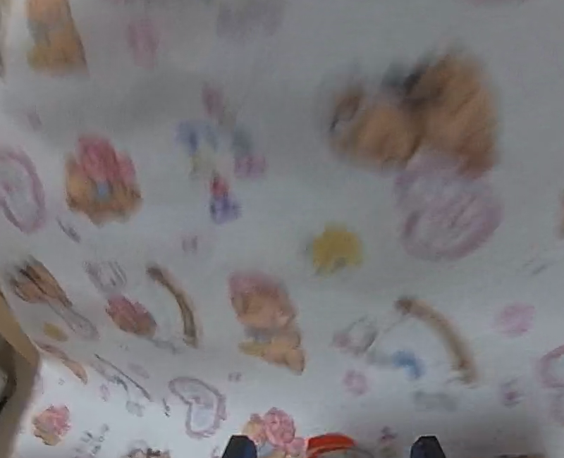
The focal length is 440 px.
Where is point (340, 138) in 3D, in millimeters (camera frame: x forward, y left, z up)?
(100, -13, 22)

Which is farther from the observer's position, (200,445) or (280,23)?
(200,445)

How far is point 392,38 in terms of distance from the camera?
0.08m

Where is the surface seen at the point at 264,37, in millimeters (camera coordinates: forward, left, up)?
(91, 5, 43)

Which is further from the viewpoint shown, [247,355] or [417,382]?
[247,355]

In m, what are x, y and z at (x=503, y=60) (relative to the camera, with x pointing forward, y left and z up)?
(0.074, -0.042, 0.037)

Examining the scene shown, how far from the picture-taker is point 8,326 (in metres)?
0.45

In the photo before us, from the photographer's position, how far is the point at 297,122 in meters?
0.10

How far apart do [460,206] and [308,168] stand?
0.04 m

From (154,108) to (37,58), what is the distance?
48mm

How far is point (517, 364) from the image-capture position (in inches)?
4.46

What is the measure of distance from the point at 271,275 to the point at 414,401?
67 mm

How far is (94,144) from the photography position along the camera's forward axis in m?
0.13

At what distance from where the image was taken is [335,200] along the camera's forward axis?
0.364 ft

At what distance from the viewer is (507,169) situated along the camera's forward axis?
0.09 metres

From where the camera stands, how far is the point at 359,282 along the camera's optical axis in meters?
0.12

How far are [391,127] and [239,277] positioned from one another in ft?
0.23

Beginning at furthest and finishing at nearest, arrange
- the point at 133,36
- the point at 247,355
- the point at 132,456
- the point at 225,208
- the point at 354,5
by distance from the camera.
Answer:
1. the point at 132,456
2. the point at 247,355
3. the point at 225,208
4. the point at 133,36
5. the point at 354,5

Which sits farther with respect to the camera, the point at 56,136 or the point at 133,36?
the point at 56,136

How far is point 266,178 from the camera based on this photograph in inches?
4.50

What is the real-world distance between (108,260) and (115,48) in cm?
7.9

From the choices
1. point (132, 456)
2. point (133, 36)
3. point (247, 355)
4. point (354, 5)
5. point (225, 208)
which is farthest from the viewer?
point (132, 456)

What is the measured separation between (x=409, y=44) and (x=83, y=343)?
19.9 centimetres
